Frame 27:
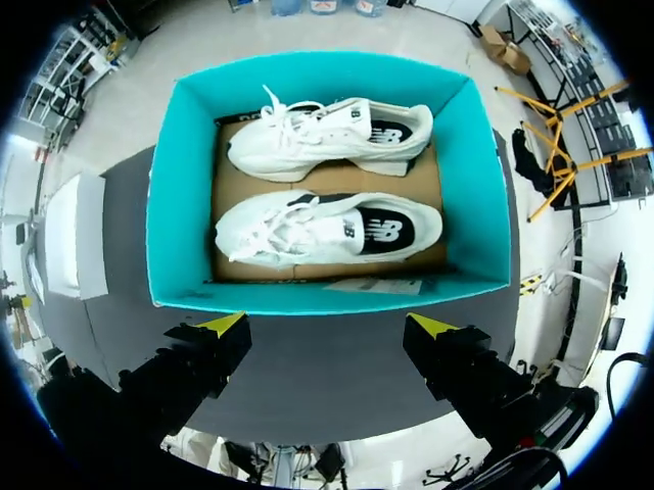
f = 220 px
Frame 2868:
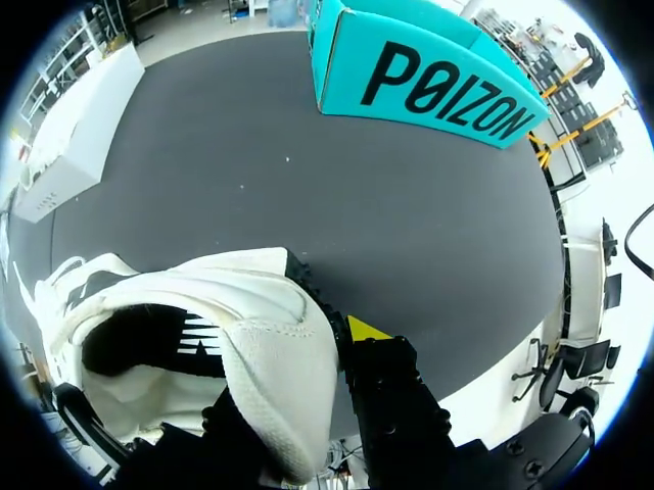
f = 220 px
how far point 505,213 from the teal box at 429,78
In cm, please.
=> 26.6 cm.
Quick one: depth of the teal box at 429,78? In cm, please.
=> 18.1 cm.
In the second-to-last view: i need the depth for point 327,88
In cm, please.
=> 25.4 cm.
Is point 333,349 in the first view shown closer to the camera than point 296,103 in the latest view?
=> No.
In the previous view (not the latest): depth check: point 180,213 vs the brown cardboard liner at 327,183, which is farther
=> The brown cardboard liner at 327,183.
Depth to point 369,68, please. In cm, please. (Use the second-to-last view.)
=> 20.9 cm.
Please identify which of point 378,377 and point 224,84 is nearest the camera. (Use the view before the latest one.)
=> Point 224,84.
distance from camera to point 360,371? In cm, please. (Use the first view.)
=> 33.7 cm.
